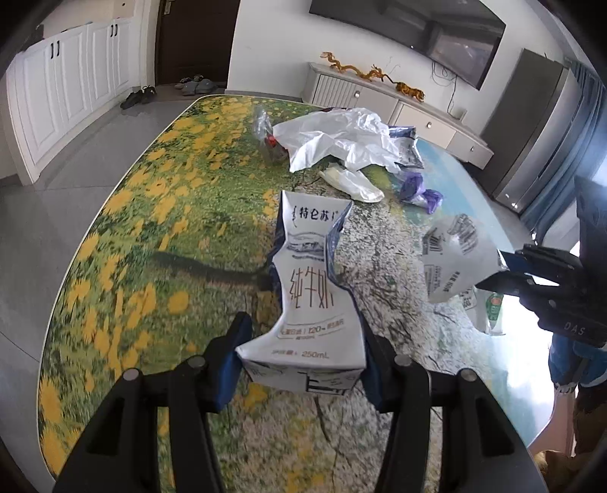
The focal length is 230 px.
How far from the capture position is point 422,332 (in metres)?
0.157

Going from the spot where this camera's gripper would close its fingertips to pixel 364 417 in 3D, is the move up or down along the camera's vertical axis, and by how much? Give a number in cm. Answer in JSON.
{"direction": "down", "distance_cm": 6.5}

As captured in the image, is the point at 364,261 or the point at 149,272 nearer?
the point at 149,272

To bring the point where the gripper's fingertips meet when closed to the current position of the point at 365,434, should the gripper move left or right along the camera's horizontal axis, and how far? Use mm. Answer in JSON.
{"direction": "right", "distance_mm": 40}

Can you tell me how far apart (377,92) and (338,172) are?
150.8 centimetres

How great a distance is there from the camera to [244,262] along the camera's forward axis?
6.34 inches

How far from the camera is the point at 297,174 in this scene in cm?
23.4

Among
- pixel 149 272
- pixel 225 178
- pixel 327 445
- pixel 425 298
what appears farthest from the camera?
pixel 225 178

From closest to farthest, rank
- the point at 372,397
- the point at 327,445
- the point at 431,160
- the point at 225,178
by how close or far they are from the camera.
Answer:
the point at 372,397 < the point at 327,445 < the point at 225,178 < the point at 431,160

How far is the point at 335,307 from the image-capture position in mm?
104

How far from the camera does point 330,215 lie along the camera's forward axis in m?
0.150

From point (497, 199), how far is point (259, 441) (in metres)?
2.452

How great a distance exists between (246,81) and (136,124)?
876 millimetres

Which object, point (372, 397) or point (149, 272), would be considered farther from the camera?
point (149, 272)

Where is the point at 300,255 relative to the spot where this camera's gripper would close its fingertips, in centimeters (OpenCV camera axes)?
(0.0, -3.5, 0.4)

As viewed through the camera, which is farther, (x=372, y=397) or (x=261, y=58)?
(x=261, y=58)

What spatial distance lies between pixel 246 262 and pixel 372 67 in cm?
183.9

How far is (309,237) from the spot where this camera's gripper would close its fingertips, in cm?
4.9

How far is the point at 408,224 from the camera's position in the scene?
227 mm

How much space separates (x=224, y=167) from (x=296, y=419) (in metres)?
0.229

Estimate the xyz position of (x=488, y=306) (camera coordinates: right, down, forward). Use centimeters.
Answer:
(14.3, 3.9, 13.2)

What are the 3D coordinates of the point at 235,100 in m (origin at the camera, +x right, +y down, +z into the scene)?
(-0.118, -0.281, 0.343)

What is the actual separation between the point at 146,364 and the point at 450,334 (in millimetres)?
225

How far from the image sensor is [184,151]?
0.743 ft

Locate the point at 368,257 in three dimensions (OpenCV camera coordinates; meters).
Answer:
(0.057, 0.002, 0.188)

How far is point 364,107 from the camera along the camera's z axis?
1325mm

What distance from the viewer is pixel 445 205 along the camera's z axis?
278mm
